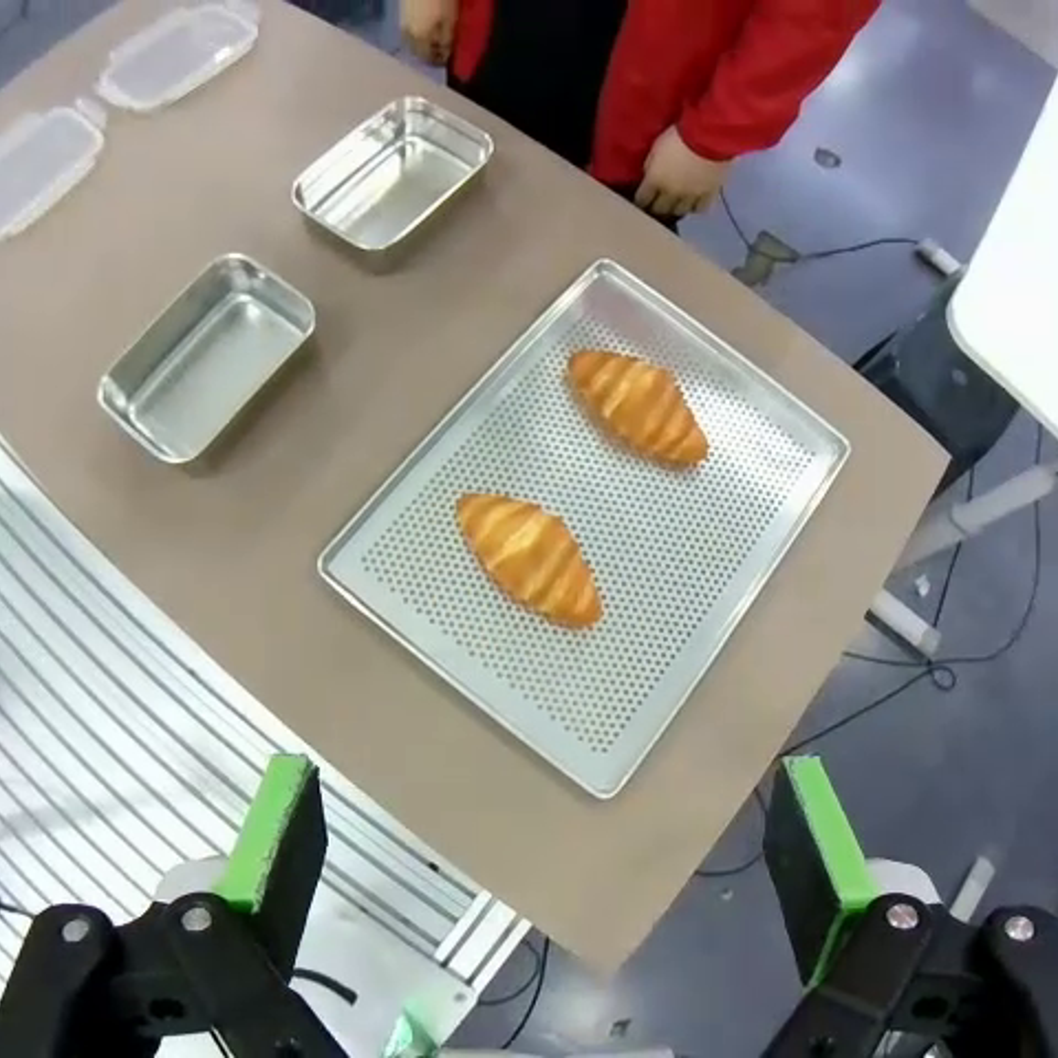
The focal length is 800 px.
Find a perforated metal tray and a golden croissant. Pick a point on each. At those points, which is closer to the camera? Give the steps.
Perforated metal tray: pixel (682, 545), depth ≈ 68.8 cm
Golden croissant: pixel (525, 545), depth ≈ 61.9 cm
Compare the depths: 61.9 < 68.8
Closer to the camera: golden croissant
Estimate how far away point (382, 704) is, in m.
0.622
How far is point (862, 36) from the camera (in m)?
2.215
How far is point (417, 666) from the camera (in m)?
0.633
